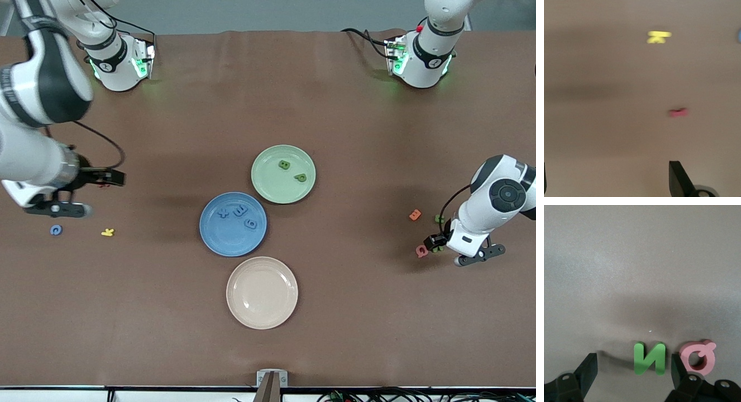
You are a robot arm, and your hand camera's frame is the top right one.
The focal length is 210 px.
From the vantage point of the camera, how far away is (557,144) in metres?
0.458

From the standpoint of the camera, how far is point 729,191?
55.3 cm

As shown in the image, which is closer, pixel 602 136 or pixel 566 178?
pixel 602 136

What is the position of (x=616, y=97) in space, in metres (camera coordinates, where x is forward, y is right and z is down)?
(0.422, -0.053, -0.003)

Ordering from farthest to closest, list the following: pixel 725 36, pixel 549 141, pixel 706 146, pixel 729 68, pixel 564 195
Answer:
pixel 564 195, pixel 706 146, pixel 549 141, pixel 729 68, pixel 725 36

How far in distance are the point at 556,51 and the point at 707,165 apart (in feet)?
1.370

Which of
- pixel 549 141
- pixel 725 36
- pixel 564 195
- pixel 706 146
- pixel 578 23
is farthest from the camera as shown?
pixel 564 195

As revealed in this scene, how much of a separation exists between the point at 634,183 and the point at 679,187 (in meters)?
0.429

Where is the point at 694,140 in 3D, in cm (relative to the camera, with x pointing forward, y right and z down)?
(48.0, 11.2, 9.2)

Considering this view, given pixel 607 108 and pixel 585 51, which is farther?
pixel 607 108

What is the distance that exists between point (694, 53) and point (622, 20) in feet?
0.478

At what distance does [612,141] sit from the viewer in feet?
1.527

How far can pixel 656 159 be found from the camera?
0.495 m

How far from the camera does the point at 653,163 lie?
499 mm

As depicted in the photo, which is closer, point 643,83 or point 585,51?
point 585,51

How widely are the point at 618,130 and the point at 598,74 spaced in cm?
13.4

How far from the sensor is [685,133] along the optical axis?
470 mm

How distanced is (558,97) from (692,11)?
0.985 feet

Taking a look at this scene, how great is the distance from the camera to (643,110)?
44.0 cm

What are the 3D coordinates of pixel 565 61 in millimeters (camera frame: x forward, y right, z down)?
(383, -147, -70)

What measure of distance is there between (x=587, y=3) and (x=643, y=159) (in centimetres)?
35.2

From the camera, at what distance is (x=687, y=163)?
0.505 metres

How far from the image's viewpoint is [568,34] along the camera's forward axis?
1.191 feet
